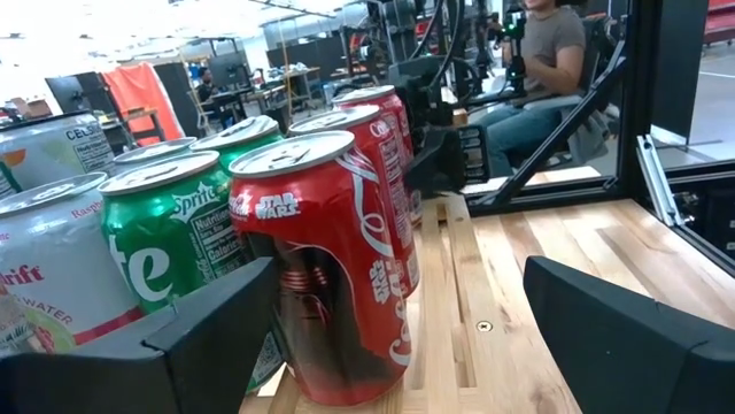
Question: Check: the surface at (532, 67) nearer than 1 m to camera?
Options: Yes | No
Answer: No

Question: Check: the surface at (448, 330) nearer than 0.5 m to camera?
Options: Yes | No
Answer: Yes

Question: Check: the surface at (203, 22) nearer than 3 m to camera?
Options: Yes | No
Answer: No

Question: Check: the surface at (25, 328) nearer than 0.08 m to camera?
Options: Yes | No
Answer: No

